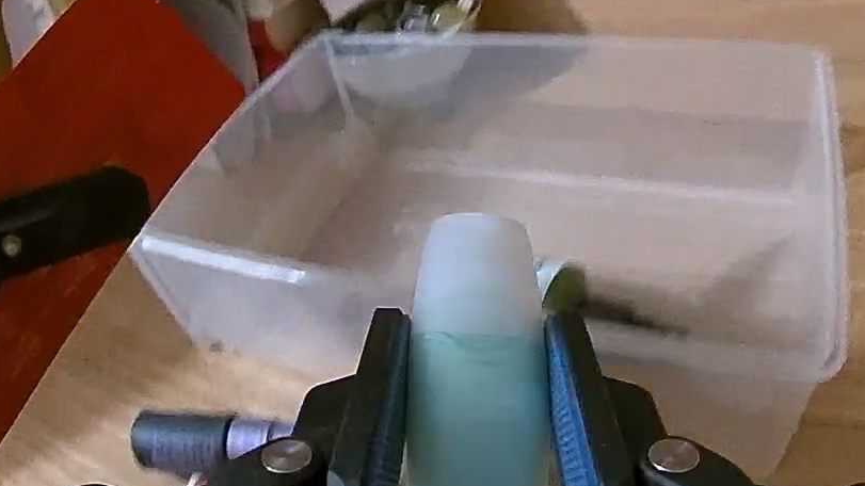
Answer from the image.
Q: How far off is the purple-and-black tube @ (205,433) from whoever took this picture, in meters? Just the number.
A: 0.220
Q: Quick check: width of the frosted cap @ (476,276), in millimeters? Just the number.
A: 22
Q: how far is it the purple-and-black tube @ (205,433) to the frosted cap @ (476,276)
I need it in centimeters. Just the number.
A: 16.1
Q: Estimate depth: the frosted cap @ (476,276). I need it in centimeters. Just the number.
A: 12.2
